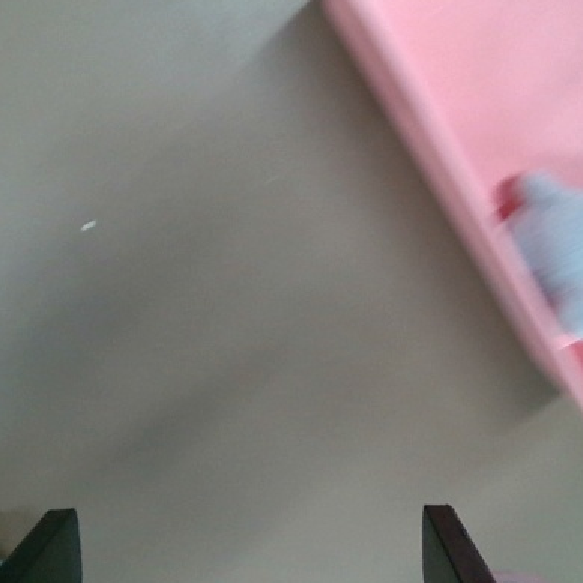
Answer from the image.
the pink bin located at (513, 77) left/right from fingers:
14.8cm to the right
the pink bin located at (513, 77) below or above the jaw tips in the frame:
above
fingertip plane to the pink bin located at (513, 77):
20.6cm
